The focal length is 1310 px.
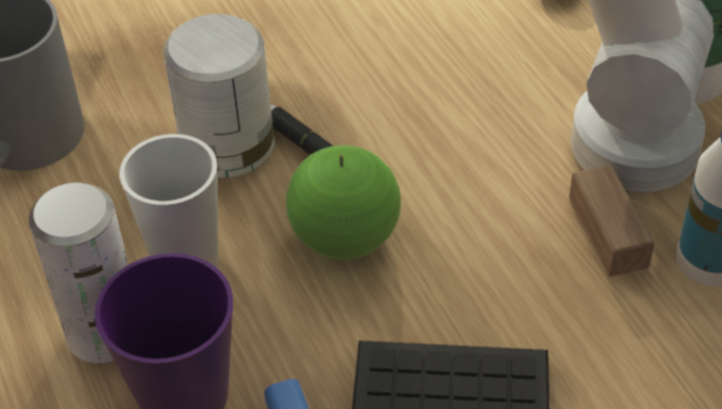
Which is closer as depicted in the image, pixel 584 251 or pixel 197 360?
pixel 197 360

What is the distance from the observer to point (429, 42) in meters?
1.122

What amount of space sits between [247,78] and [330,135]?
0.120 metres

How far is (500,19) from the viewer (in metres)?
1.140

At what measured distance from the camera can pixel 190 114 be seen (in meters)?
0.971

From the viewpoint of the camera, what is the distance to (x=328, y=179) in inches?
36.01

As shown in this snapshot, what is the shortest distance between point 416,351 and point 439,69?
30.2 cm

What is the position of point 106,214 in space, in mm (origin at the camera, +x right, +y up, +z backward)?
(-159, -6, -820)

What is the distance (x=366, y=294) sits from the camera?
3.089 ft

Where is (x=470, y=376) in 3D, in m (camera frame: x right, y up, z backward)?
(0.074, -0.115, -0.875)

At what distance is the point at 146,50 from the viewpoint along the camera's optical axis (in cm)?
112.3

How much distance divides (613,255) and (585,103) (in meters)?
0.147

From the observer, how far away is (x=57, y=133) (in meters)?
1.020

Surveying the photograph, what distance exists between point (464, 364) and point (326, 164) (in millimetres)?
171

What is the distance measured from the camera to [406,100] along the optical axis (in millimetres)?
1074

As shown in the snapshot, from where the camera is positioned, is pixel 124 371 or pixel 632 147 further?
pixel 632 147

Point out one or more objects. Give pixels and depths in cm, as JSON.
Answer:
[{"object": "cup", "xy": [171, 180], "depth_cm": 93.1}, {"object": "can", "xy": [222, 90], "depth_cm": 94.6}]

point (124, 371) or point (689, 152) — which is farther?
point (689, 152)
